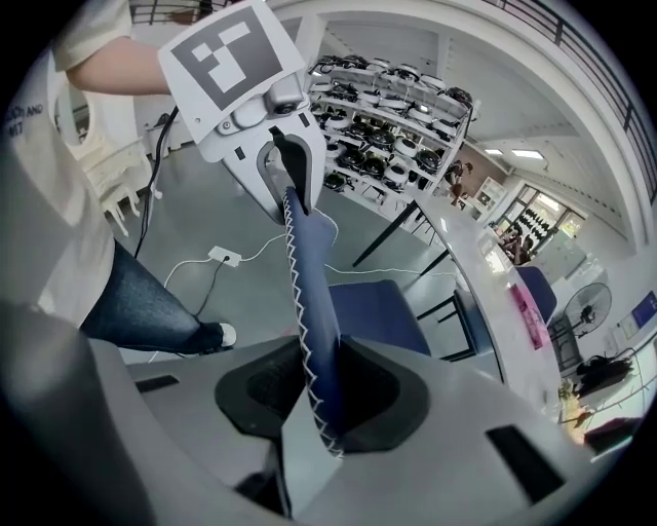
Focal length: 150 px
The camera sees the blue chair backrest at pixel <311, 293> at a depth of 11 centimetres.
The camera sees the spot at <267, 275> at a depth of 103 centimetres.
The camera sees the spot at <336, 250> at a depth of 136 centimetres.
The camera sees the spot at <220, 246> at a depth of 107 centimetres.
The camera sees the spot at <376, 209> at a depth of 247 centimetres.
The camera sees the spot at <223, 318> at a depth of 77 centimetres.
